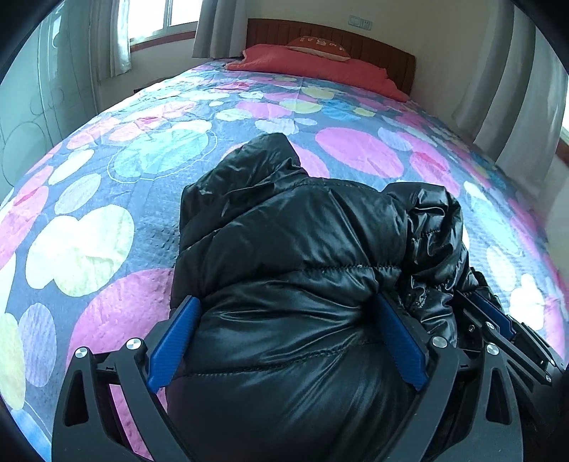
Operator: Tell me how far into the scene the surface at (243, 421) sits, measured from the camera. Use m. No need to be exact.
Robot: The surface at (243, 421) sits about 0.06m away.
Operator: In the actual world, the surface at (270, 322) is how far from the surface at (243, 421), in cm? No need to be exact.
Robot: About 4cm.
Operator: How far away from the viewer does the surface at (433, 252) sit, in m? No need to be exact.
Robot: I'd say 0.10m.
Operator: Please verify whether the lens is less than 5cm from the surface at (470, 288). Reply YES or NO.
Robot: NO
